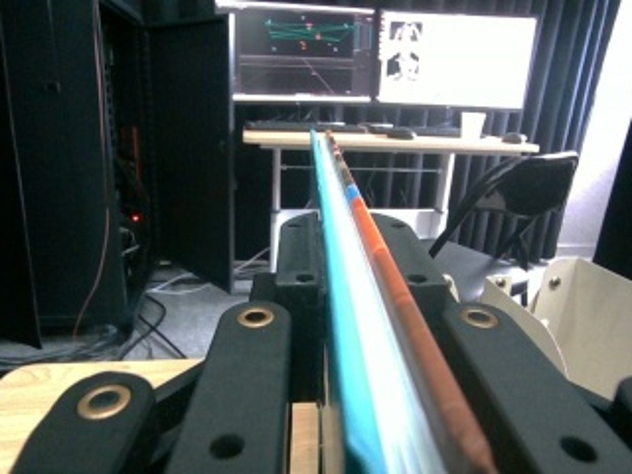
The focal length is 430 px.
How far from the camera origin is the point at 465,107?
180.4 centimetres

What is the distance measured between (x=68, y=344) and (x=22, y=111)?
2.470ft

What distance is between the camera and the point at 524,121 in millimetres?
2103

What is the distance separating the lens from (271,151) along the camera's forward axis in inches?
73.80

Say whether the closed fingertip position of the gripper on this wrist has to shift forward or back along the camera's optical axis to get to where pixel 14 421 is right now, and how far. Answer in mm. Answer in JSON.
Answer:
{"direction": "forward", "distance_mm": 243}

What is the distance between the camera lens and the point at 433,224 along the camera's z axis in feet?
6.383

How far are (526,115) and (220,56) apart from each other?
149.1cm

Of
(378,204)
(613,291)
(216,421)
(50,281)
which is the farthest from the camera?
(378,204)

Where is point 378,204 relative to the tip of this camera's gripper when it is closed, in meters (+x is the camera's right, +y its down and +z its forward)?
(0.299, -0.169, 2.021)

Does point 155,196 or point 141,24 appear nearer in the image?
point 141,24

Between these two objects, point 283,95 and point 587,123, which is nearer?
point 283,95

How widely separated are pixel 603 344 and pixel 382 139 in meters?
1.289

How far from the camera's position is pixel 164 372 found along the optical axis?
0.435 meters

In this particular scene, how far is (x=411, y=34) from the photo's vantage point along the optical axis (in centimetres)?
169.1

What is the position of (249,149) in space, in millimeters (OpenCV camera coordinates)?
(-289, -383, 1863)

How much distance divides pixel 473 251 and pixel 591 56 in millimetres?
1420

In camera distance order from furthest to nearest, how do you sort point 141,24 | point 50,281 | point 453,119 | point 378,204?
point 378,204 → point 453,119 → point 141,24 → point 50,281

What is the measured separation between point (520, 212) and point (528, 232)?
1406 millimetres

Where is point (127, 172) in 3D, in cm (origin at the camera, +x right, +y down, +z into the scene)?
(-79.9, -27.2, 178.8)

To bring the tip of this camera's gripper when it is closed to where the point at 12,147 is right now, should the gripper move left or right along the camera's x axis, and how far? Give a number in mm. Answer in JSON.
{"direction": "left", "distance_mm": 795}

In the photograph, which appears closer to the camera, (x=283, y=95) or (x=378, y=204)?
(x=283, y=95)

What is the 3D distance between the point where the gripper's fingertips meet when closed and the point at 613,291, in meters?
0.276

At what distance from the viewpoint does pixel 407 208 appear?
214.7 centimetres

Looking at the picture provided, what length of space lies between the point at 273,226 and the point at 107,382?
1.789 metres

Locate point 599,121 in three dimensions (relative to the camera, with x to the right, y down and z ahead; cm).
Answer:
(142.2, -58.1, 218.6)

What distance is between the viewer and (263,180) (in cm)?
192.0

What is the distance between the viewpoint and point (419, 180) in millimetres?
2104
